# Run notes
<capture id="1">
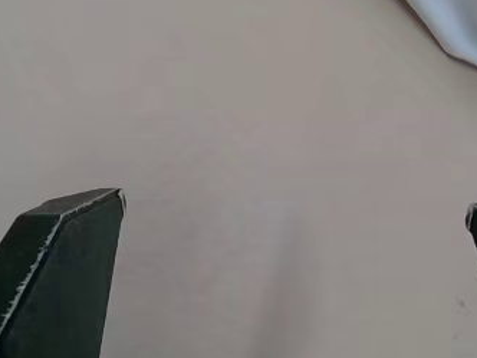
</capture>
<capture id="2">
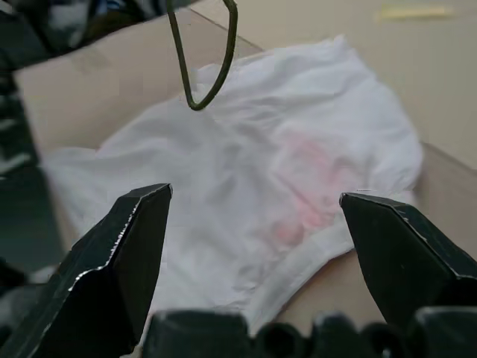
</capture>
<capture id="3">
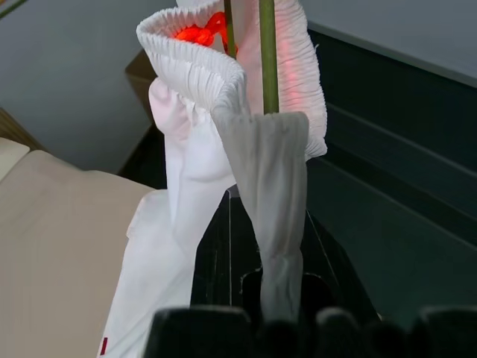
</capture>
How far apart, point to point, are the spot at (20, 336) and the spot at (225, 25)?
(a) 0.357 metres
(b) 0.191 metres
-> a
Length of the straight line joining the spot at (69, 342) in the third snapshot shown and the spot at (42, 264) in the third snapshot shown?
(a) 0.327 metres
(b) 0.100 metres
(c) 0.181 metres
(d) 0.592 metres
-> b
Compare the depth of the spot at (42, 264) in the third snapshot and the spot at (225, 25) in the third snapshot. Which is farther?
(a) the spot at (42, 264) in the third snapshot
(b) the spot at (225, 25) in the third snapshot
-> a
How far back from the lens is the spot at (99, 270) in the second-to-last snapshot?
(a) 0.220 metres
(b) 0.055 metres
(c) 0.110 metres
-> b
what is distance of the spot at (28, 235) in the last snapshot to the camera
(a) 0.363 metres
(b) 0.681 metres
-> a
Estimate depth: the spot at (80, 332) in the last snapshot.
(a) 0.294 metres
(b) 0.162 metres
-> a
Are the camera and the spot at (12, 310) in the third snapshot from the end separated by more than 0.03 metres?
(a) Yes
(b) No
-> a
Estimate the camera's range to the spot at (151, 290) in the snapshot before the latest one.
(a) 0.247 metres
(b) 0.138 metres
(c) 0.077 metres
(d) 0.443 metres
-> c
